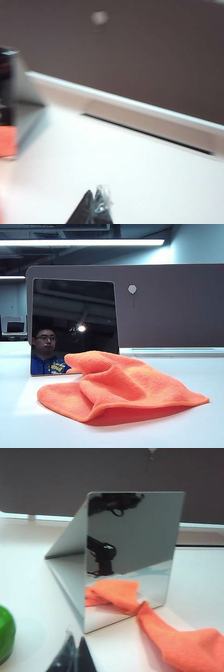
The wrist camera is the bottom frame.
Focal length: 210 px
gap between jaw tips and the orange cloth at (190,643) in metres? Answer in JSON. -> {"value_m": 0.288}
